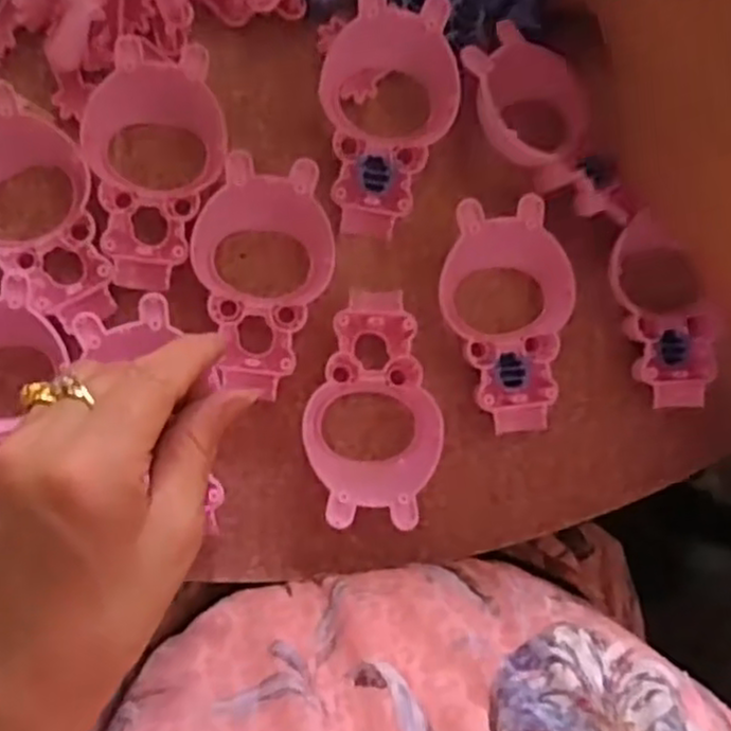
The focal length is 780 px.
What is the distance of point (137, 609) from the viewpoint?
0.788 ft

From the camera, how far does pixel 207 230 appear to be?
1.094 ft

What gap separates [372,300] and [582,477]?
130 millimetres

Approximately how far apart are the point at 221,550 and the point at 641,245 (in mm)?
247

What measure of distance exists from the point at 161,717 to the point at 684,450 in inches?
10.31

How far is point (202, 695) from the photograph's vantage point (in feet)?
0.927

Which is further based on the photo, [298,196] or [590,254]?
[590,254]

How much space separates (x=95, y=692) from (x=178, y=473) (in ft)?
0.238

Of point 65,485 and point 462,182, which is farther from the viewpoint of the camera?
point 462,182

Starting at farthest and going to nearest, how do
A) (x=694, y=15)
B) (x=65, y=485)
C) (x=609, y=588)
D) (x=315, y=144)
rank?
(x=609, y=588) > (x=315, y=144) > (x=694, y=15) > (x=65, y=485)

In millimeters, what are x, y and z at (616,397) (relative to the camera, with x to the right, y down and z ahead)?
(119, 16, 378)

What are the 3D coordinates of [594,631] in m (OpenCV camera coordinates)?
(0.082, 0.095, 0.280)

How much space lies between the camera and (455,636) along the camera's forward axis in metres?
0.280

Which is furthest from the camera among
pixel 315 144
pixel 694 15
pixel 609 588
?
pixel 609 588

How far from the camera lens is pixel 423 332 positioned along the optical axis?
36.6cm

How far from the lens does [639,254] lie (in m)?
0.388

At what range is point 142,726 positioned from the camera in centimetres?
26.4

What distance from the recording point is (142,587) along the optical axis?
0.241m

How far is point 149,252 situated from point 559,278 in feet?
0.597

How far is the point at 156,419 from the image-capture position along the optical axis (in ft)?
0.788

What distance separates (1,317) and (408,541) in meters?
0.201

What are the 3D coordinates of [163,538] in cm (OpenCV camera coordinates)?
(-6.6, 5.6, 24.8)

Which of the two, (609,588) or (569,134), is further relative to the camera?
(609,588)
